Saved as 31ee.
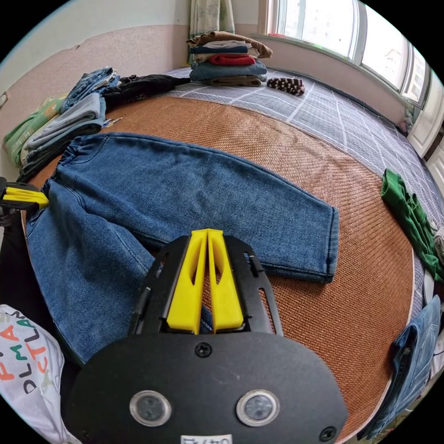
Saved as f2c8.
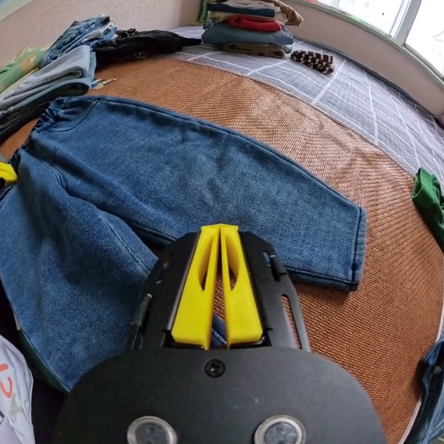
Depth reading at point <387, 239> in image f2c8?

0.316m.

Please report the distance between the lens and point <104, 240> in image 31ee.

0.206m.

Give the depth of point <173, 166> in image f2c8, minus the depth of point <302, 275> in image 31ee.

0.081m.

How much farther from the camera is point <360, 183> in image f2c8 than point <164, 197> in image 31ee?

0.079m.

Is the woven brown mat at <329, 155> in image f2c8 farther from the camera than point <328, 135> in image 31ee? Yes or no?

No.

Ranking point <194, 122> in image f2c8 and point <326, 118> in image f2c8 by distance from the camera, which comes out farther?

Point <326, 118> in image f2c8.

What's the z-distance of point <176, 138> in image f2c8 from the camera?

0.368m.

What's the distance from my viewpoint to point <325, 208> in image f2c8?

0.320m.

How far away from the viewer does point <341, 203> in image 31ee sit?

0.355m.

